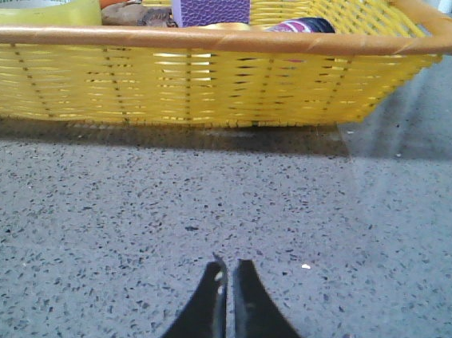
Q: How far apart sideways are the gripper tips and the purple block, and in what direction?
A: The sideways correction needed to align the end effector with the purple block is 2.8 cm to the left.
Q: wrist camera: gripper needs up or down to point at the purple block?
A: Per the wrist feed, pointing the jaws at the purple block needs a move up.
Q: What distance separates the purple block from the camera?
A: The purple block lies at roughly 32.4 cm from the camera.
